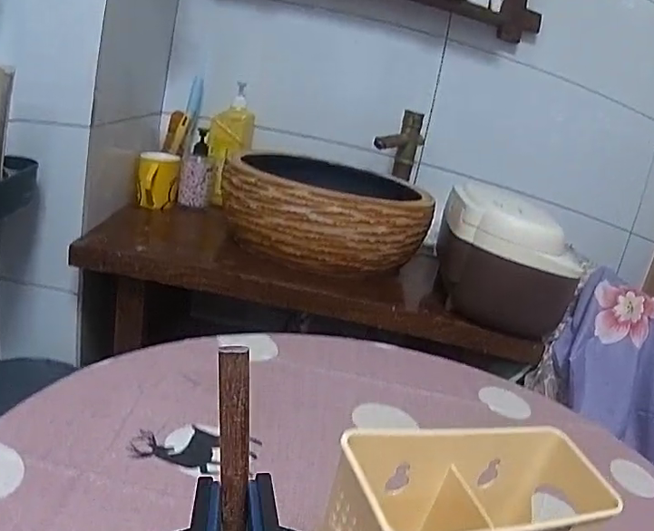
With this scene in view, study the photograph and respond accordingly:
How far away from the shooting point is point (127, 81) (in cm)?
93.9

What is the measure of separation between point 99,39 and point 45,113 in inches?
6.05

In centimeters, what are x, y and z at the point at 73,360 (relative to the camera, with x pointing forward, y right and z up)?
(95.4, -47.3, -17.0)

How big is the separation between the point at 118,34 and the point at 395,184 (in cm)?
59.0

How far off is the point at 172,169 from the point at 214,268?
0.343 m

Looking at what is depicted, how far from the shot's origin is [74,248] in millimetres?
817

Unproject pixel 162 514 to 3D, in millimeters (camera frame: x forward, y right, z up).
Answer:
(354, -114, -176)

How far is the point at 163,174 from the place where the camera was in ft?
3.535

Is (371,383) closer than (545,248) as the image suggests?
Yes

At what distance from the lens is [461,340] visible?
861 mm

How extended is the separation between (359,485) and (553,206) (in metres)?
1.219

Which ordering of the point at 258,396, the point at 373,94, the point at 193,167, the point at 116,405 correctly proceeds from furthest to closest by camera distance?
the point at 373,94 → the point at 193,167 → the point at 258,396 → the point at 116,405

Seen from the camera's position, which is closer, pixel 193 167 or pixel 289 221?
pixel 289 221

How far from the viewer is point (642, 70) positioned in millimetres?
1167

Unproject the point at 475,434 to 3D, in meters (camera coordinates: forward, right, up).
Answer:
(0.274, 0.079, -0.085)

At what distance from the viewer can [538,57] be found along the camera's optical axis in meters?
1.169

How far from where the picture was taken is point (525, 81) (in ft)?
3.899

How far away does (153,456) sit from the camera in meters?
0.410

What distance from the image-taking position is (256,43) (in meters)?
1.160

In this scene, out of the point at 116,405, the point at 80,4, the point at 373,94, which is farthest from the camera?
the point at 373,94

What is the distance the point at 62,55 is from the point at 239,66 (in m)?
0.463

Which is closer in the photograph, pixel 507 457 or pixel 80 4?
pixel 507 457

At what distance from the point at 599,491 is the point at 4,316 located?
1013 mm
